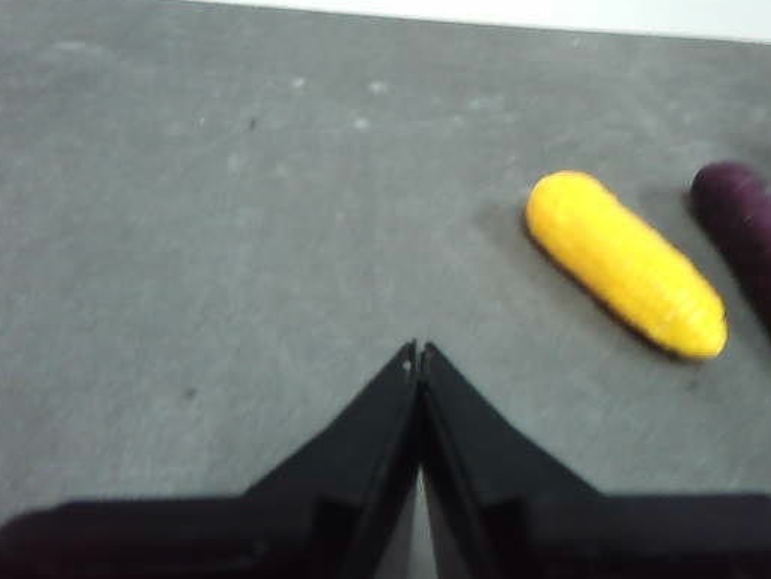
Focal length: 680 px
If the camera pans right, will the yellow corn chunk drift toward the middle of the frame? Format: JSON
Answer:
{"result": "yes"}
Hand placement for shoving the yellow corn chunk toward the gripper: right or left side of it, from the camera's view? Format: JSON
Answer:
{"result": "right"}
